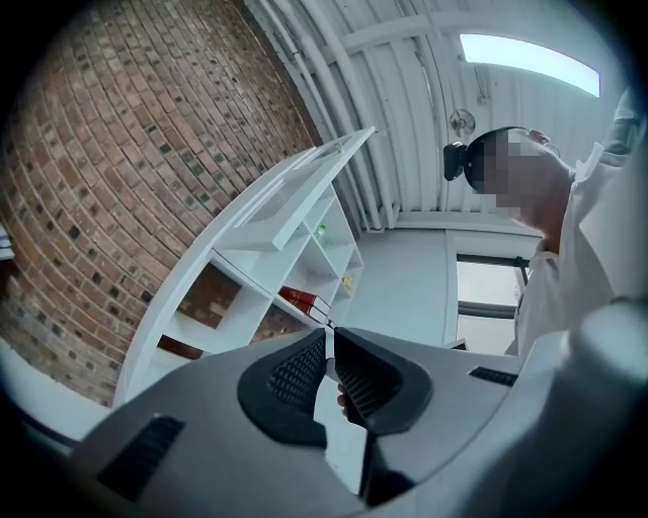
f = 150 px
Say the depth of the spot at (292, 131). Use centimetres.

91.0 centimetres

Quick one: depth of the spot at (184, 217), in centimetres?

49.0 centimetres

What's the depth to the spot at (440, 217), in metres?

1.542 metres

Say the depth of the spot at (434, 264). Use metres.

1.361 metres

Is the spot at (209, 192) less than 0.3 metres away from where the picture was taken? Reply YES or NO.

NO

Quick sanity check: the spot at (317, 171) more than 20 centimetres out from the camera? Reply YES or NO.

YES

